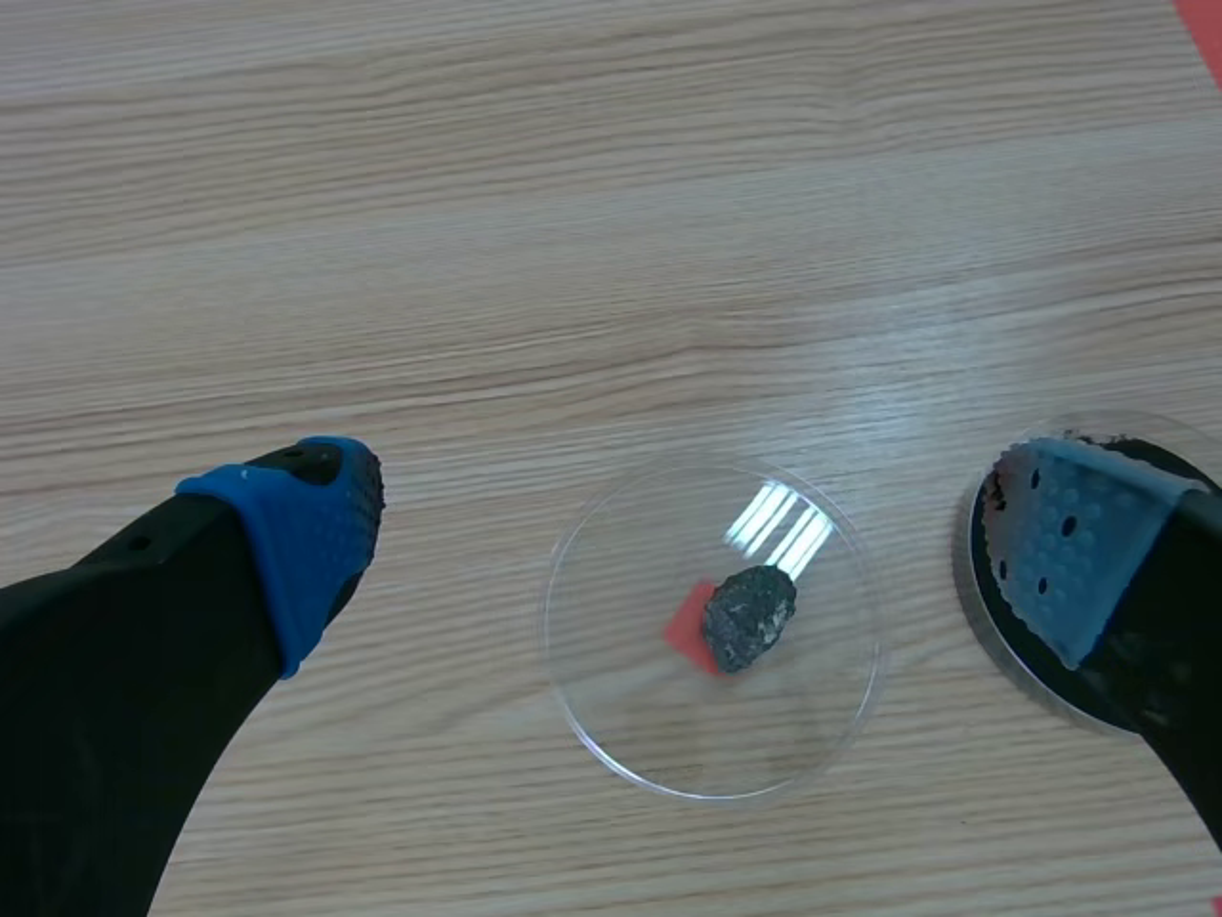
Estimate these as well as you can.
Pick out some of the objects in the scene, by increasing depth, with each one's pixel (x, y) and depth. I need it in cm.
dark gray rock: [747, 614], 18.9 cm
black round dish: [1018, 652], 19.8 cm
clear glass dish: [661, 723], 19.9 cm
red paper square: [684, 631], 20.7 cm

